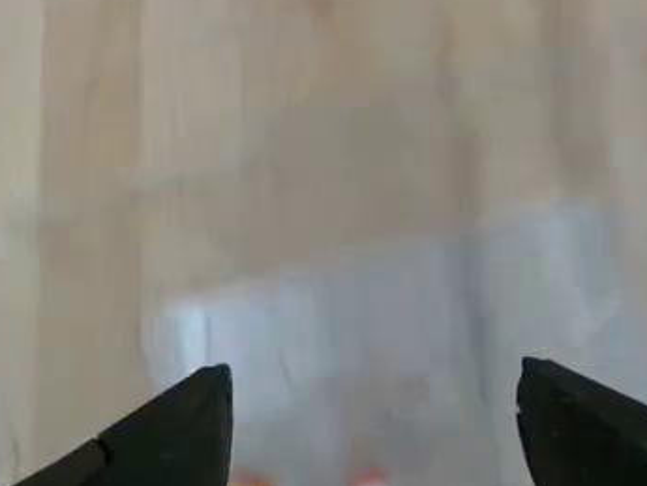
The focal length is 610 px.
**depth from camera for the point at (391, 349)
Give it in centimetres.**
approx. 25.3 centimeters

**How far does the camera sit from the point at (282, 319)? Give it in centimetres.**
approx. 25.7 centimeters

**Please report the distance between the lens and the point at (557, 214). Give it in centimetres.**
approx. 26.6 centimeters

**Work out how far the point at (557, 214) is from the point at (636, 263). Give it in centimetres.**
approx. 3.8 centimeters

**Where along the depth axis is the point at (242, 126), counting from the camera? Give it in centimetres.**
approx. 28.1 centimeters

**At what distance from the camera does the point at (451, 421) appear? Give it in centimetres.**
approx. 24.4 centimeters

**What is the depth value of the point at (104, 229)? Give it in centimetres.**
approx. 27.0 centimeters

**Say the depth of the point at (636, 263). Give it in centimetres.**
approx. 25.9 centimeters

